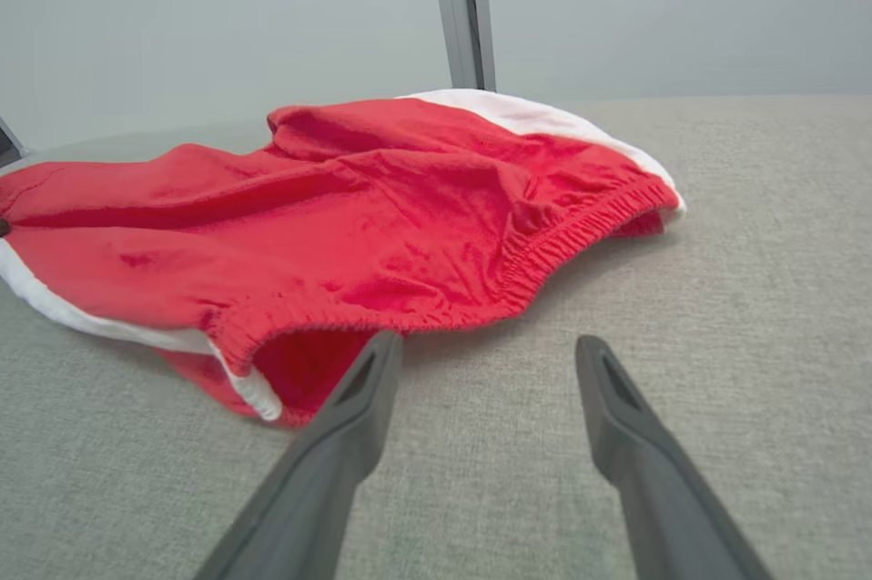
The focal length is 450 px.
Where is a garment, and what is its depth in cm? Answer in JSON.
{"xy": [396, 224], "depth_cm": 20.4}
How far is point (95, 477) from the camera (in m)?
0.154
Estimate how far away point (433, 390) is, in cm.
16.0
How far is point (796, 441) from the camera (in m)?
0.134
